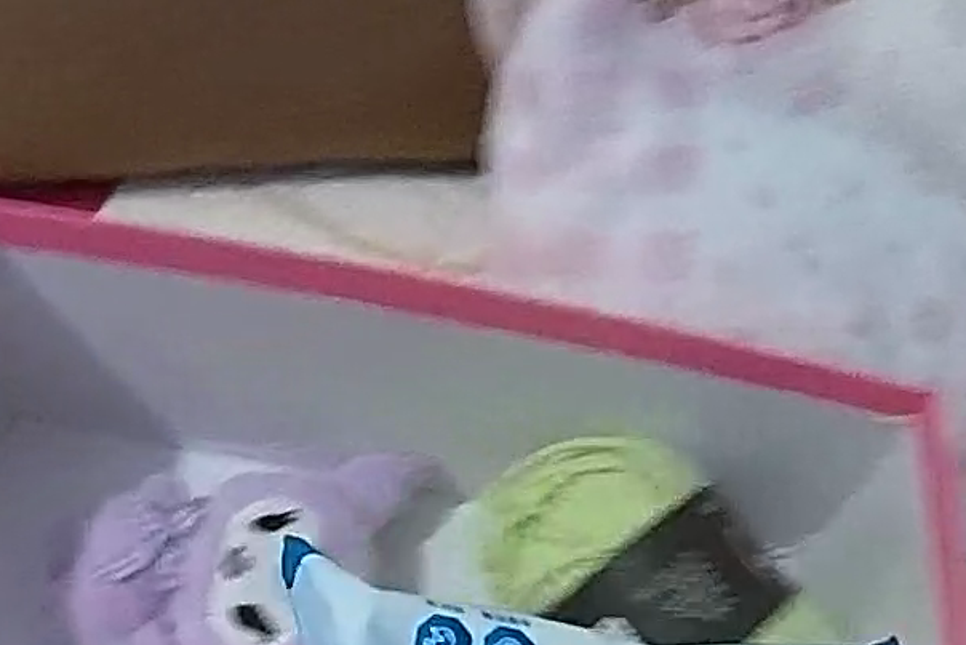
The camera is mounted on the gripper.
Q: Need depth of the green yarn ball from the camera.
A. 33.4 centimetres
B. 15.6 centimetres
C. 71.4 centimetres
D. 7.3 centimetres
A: A.
